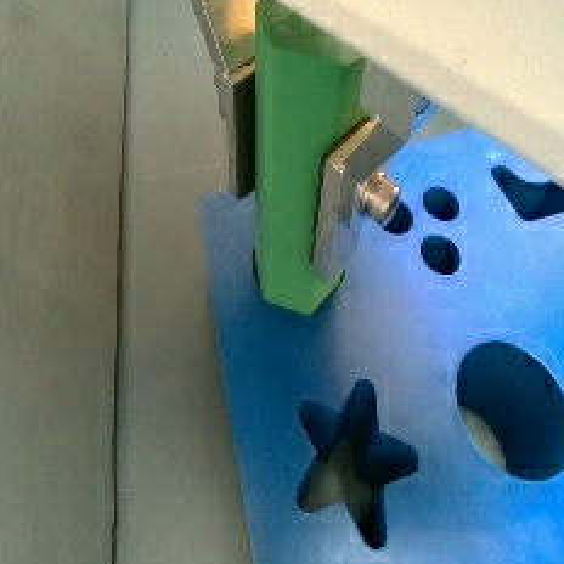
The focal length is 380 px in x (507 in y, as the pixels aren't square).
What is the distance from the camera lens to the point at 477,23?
0.063 metres

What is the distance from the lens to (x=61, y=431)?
164 mm

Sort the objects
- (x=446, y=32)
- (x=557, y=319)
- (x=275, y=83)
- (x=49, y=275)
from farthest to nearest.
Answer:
(x=49, y=275) → (x=557, y=319) → (x=275, y=83) → (x=446, y=32)

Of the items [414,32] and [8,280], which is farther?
[8,280]

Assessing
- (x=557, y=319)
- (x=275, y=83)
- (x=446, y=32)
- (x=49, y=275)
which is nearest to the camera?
(x=446, y=32)

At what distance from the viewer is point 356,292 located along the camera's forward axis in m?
0.185

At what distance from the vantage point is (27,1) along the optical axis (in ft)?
0.857

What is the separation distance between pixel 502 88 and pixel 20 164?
230mm

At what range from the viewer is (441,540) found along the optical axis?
12.7cm

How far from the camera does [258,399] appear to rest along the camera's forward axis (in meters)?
0.156

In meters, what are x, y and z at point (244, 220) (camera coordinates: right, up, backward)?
(-0.019, 0.023, -0.192)

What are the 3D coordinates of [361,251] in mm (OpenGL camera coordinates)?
(40, 12, -197)

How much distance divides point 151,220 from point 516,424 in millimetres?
228

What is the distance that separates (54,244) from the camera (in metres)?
0.201

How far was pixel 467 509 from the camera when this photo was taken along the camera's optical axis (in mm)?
132

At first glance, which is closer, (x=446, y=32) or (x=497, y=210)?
(x=446, y=32)

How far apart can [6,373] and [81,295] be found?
0.171ft

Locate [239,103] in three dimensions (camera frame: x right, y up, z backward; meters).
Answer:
(-0.015, 0.047, -0.134)

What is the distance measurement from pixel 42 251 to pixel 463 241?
0.214 m

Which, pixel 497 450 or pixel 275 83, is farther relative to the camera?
pixel 497 450

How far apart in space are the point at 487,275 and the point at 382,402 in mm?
69

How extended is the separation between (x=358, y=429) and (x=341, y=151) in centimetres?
10.4

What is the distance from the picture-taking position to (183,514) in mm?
175
